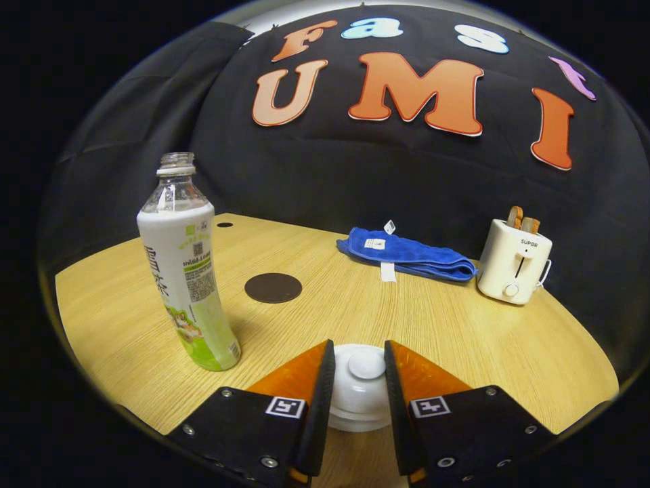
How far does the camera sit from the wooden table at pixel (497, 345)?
19.1 cm

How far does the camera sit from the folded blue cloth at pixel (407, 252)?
46.0 cm

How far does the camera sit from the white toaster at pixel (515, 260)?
26.3 cm

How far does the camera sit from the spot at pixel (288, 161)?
60.7 cm

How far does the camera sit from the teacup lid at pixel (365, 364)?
11.8 cm

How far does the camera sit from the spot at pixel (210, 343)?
15.4 cm

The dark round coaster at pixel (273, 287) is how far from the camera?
34.6 cm

